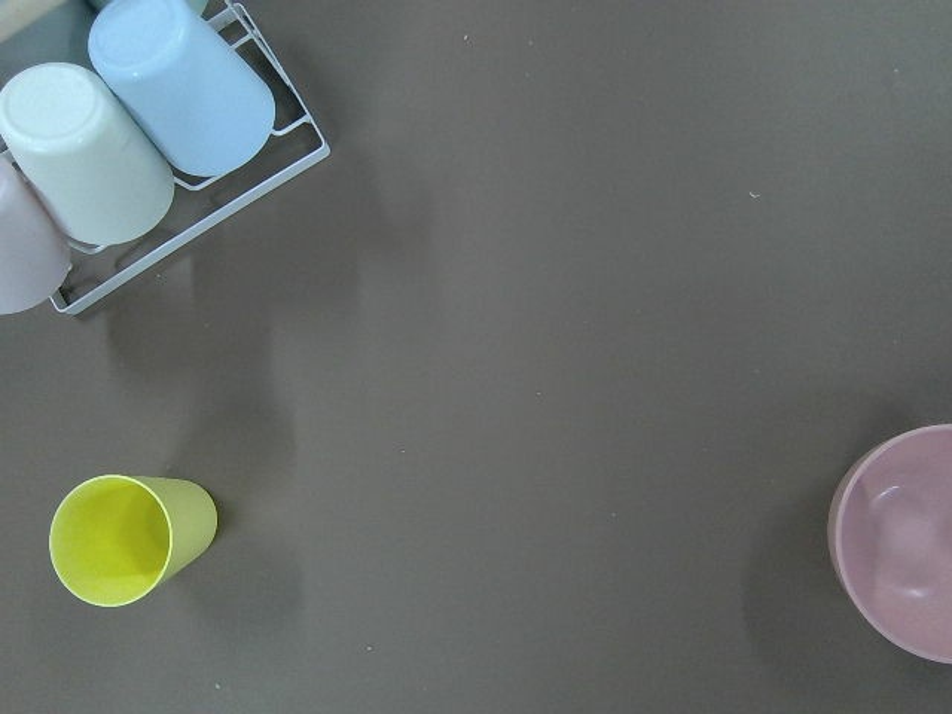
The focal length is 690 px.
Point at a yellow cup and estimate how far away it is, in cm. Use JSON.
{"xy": [128, 539], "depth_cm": 44.8}
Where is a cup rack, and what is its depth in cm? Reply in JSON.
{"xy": [203, 222], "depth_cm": 48.1}
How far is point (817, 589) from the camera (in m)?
0.44
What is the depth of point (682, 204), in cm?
46.8
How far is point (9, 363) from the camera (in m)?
0.49
